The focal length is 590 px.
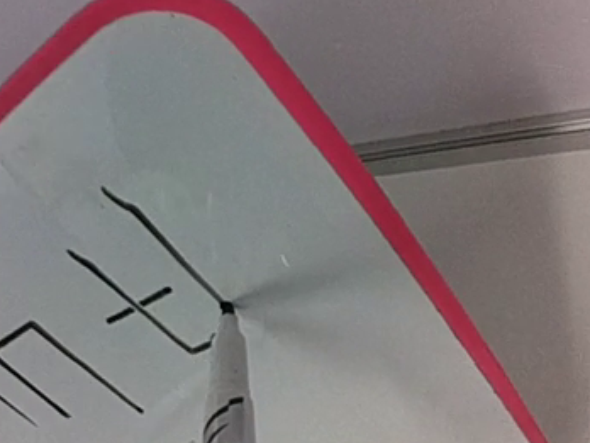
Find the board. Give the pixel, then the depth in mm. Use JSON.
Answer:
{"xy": [416, 433], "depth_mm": 182}

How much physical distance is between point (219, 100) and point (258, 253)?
39mm

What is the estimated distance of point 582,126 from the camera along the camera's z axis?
0.371 m

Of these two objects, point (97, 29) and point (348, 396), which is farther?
point (348, 396)

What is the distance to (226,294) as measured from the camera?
5.66 inches

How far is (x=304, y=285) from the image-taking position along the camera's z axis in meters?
0.145

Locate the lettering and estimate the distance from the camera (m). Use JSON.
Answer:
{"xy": [104, 381], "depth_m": 0.156}

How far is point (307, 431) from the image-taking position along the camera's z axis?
0.576 ft

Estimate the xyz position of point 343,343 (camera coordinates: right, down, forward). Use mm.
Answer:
(13, 33, 157)

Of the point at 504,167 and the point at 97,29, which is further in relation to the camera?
the point at 504,167

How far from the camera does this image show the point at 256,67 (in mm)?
114

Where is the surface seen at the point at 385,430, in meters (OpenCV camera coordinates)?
(0.030, 0.067, 0.179)

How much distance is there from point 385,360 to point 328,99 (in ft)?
1.061

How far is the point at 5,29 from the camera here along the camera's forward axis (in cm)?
48.5

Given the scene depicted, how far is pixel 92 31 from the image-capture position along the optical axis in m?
0.106

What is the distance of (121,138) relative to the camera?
11.9 cm

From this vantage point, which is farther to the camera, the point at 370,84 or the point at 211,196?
the point at 370,84

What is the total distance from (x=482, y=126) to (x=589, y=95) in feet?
0.281

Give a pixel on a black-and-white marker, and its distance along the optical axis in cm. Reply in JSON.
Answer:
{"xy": [224, 433], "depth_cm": 10.4}

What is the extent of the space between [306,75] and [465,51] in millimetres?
127
